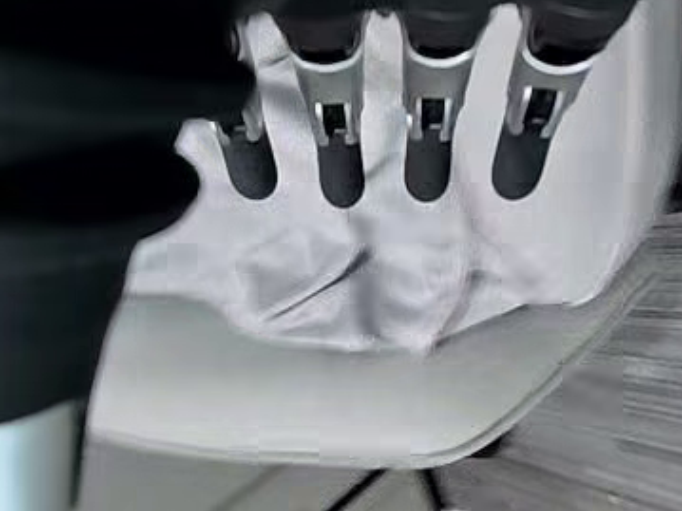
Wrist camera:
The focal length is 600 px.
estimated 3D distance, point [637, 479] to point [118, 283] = 105.2 centimeters
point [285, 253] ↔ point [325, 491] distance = 79.9 centimeters
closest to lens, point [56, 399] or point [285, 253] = Point [56, 399]
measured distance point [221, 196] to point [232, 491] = 71.2 centimeters
